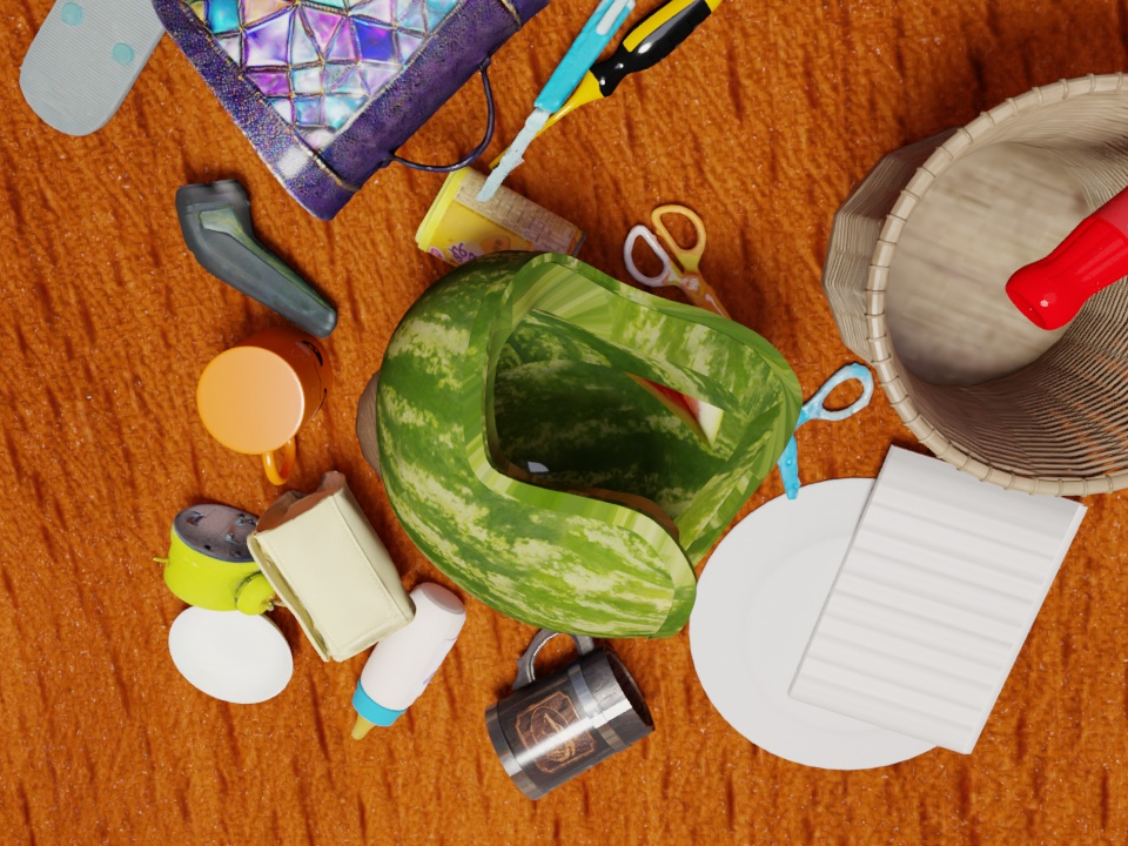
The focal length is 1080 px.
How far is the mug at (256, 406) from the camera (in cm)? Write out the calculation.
Opposite edges: (290, 328), (233, 451)
Real span parallel to the image plane: about 10.1 cm
Span in the image = sqrt((290 - 233)^2 + (451 - 328)^2) = 136 px
Depth = focal length * real span / span in the image = 1080 * 10.1 / 136 = 80.2 cm
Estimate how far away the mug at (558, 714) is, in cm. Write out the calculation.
Opposite edges: (492, 744), (626, 668)
Real span parallel to the image plane: about 12.1 cm
Span in the image = sqrt((626 - 492)^2 + (744 - 668)^2) = 154 px
Depth = focal length * real span / span in the image = 1080 * 12.1 / 154 = 84.9 cm
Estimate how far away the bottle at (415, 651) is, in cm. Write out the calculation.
Opposite edges: (450, 591), (353, 738)
Real span parallel to the image plane: about 14.1 cm
Span in the image = sqrt((450 - 353)^2 + (738 - 591)^2) = 176 px
Depth = focal length * real span / span in the image = 1080 * 14.1 / 176 = 86.5 cm
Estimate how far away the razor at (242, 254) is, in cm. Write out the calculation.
Opposite edges: (198, 183), (314, 336)
Real span parallel to the image plane: about 14.2 cm
Span in the image = sqrt((314 - 198)^2 + (336 - 183)^2) = 192 px
Depth = focal length * real span / span in the image = 1080 * 14.2 / 192 = 79.9 cm
